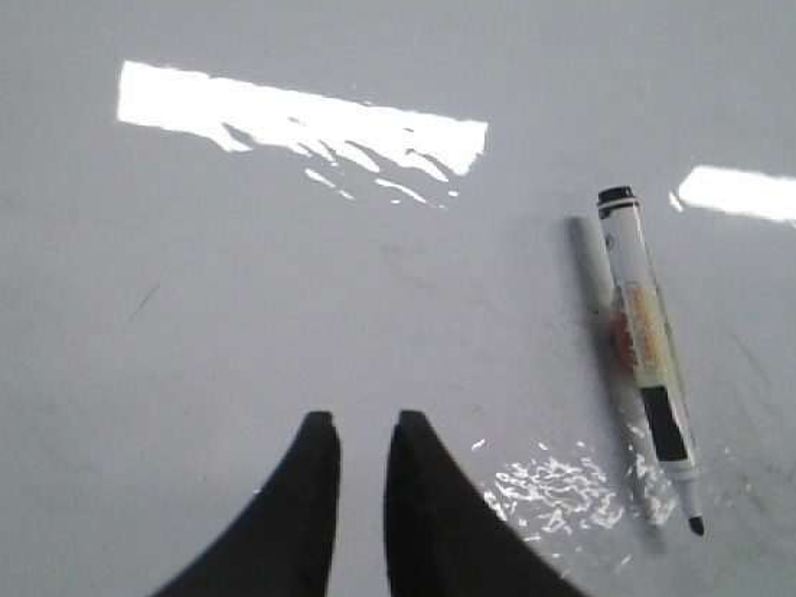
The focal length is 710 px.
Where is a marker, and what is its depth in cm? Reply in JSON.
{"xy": [638, 296], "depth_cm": 28.1}
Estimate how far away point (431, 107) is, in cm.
28.4
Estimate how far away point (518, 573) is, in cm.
8.0
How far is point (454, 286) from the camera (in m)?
0.275
